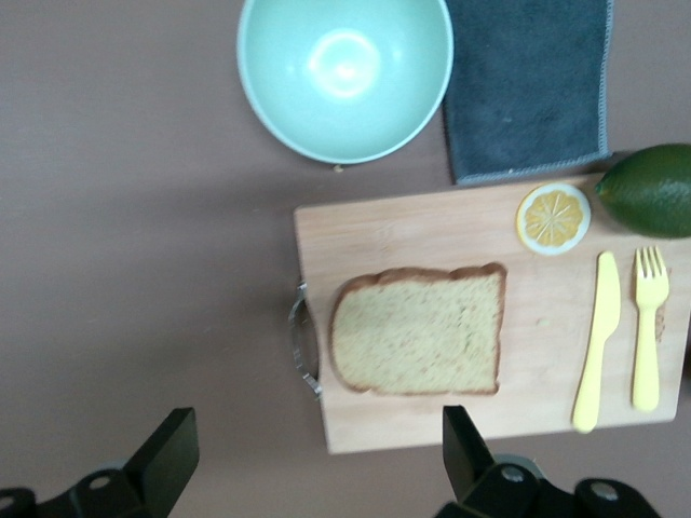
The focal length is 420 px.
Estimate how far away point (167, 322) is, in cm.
36.9
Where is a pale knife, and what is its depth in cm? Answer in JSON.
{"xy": [608, 291], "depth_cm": 35.2}
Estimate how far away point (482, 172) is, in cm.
32.7
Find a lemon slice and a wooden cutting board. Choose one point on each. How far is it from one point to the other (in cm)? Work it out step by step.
Lemon slice: pixel (553, 218), depth: about 33.2 cm
Wooden cutting board: pixel (451, 229), depth: about 33.7 cm
Offset across the image: about 8.1 cm
Depth offset = 33.7 - 33.2 = 0.5 cm
Total distance = sqrt(offset across the image^2 + depth offset^2) = sqrt(8.1^2 + 0.5^2) = 8.1 cm
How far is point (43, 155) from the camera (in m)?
0.327
